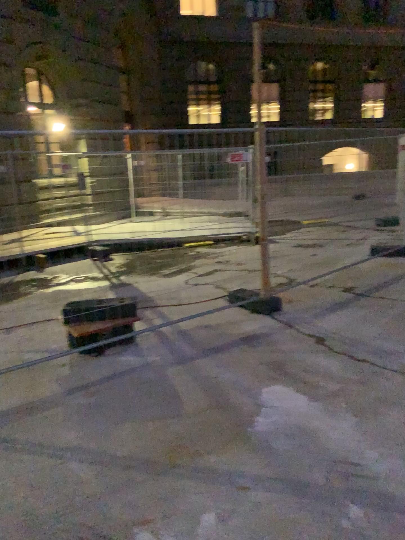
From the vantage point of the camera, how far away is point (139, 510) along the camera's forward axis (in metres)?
2.15

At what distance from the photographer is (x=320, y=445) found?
2.57m

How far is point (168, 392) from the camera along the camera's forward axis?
329 cm

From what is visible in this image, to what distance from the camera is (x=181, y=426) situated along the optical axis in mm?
2852

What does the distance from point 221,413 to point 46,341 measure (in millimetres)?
2102

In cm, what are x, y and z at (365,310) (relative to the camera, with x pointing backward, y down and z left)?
(-477, 49, -174)

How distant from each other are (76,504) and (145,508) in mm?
355

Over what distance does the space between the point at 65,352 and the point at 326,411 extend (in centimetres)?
237

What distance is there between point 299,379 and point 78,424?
162 centimetres

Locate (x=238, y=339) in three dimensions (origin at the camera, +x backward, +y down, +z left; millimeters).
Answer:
(-4203, 709, -345)

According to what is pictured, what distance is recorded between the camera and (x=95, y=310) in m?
4.23

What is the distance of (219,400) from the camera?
3.13 m

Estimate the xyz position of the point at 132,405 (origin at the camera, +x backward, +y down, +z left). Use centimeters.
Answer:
(-314, 99, 48)

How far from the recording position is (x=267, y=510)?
211cm

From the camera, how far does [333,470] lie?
7.71 ft

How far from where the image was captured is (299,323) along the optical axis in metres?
4.55

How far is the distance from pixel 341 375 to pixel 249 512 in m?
1.57
